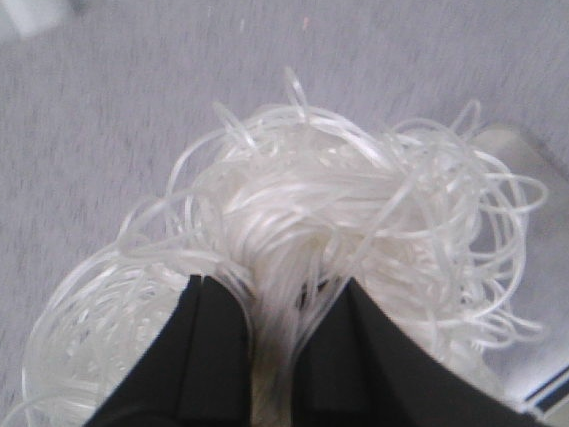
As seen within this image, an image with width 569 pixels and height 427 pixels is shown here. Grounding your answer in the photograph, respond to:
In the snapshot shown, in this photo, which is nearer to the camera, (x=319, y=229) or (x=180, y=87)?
(x=319, y=229)

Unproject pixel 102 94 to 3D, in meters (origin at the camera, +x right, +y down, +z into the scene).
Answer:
(-0.159, -0.104, 0.423)

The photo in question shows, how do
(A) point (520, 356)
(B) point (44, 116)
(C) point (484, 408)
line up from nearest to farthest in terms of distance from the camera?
(C) point (484, 408) < (A) point (520, 356) < (B) point (44, 116)

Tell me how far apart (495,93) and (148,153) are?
0.287m

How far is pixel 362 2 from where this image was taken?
463mm

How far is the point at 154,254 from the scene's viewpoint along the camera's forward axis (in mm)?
154

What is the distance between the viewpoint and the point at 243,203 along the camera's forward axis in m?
0.127

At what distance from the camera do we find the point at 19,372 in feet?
1.027

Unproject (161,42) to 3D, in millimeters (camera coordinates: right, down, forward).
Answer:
(-114, -159, 450)

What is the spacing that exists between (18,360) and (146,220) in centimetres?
12.0

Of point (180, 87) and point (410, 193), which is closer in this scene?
point (410, 193)

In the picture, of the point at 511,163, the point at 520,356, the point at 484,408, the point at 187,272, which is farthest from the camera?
the point at 511,163

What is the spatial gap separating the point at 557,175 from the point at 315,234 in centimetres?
26.7

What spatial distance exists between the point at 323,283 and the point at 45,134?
36.8 cm

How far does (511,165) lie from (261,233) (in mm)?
262

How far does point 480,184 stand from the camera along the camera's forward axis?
0.297 m

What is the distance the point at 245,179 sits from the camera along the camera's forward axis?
13.6 centimetres

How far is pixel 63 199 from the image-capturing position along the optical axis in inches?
14.70

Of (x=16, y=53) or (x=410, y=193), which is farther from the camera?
(x=16, y=53)

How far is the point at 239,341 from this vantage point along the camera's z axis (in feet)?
0.296

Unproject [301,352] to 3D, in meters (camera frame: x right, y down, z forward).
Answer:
(0.003, 0.026, 0.095)

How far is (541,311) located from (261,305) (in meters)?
0.232

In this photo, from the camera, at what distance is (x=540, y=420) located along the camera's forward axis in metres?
0.270
